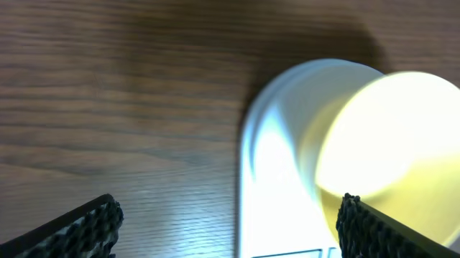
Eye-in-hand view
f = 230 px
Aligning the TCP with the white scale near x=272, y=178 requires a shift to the right.
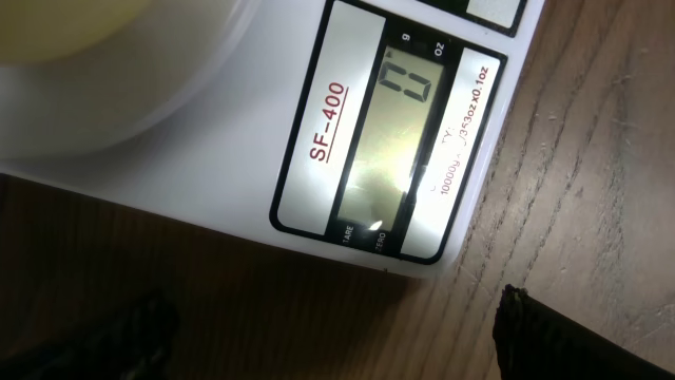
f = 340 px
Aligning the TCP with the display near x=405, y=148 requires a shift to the right.
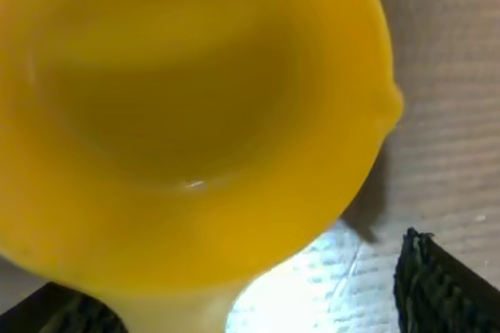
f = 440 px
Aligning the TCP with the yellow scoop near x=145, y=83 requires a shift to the left.
